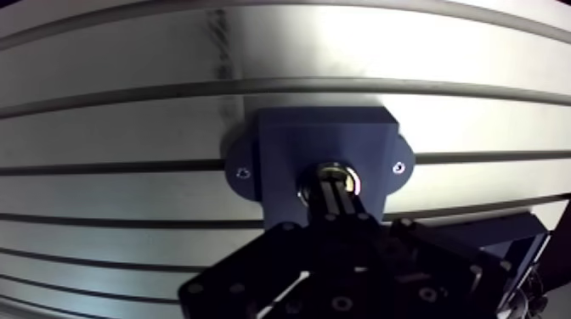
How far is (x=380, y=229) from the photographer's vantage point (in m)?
0.125

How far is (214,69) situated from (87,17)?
86 millimetres

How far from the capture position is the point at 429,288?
0.082 m

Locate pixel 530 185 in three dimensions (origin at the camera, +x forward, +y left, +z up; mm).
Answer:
(218, -224, -20)

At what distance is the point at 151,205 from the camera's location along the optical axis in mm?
219

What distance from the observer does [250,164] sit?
7.52 inches

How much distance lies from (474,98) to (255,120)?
14.2 centimetres

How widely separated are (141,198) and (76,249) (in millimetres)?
101

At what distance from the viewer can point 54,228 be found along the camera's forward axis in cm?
23.3

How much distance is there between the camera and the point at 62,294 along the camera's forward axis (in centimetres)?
28.5

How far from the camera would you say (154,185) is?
0.691 feet

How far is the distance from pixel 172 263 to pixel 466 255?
21.8cm

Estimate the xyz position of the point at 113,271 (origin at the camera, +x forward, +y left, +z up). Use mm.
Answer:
(258, 144, -98)

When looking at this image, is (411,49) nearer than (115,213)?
Yes

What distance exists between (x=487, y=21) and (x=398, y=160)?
11.0cm

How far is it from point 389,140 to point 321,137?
38 millimetres

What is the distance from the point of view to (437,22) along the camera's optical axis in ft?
0.512

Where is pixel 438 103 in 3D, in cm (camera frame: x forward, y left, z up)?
(18.2, -10.2, 3.7)

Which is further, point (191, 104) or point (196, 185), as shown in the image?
point (196, 185)

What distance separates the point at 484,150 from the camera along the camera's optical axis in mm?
199

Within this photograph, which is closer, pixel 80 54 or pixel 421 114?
pixel 80 54
